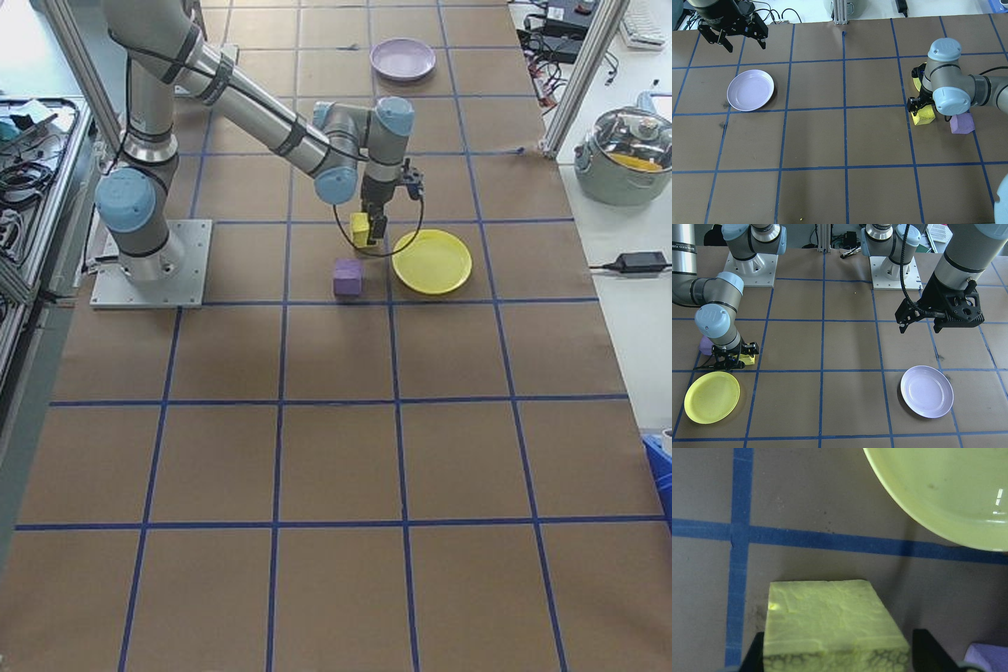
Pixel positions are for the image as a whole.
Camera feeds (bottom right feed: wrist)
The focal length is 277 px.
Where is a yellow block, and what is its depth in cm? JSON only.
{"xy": [830, 627], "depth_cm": 12.1}
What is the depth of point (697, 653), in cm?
17.5
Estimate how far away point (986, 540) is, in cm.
15.4
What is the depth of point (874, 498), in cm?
15.8
